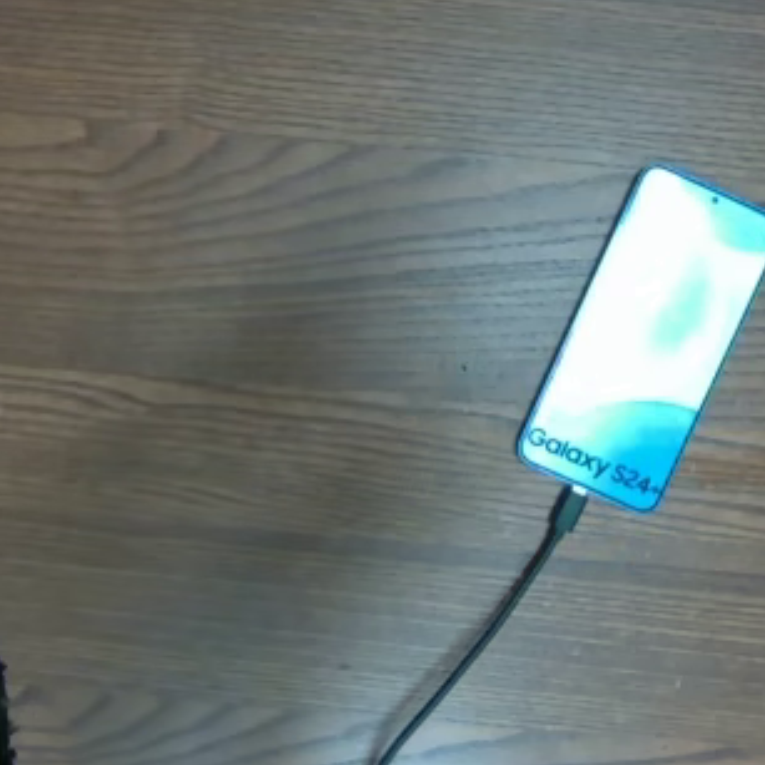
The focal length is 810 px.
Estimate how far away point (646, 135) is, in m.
0.395
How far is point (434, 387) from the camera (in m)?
0.401
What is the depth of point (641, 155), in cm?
39.5
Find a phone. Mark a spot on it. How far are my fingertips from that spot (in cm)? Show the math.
Where the fingertips would meet: pixel (390, 674), depth: about 9.5 cm
Phone: pixel (676, 282), depth: about 39.0 cm
Ahead = object depth - fingertip depth = 39.0 - 9.5 = 29.5 cm
Right of the fingertips: about 13.5 cm
Down from the fingertips: about -8.5 cm
Total distance = sqrt(ahead^2 + right^2 + down^2) = sqrt(29.5^2 + 13.5^2 + (-8.5)^2) = 33.5 cm
